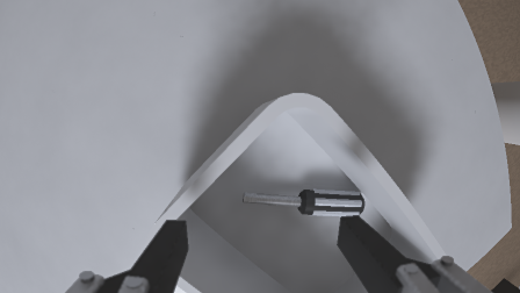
For alignment with the bin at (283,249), is a rightward move of the end effector required?
Yes.

For alignment with the screwdriver, is a rightward move of the end effector required?
Yes.

For alignment with the surface at (103,122), is a rightward move of the end effector required?
No.

How far off is the bin from whoever took this picture, in inches? A rough figure will do. Answer in a sentence.
The camera's distance to the bin comes out to 9 inches.

wrist camera: gripper needs up or down to point at the bin? Answer in a sentence.
To point right at the bin, the image-frame shift for the gripper is down.

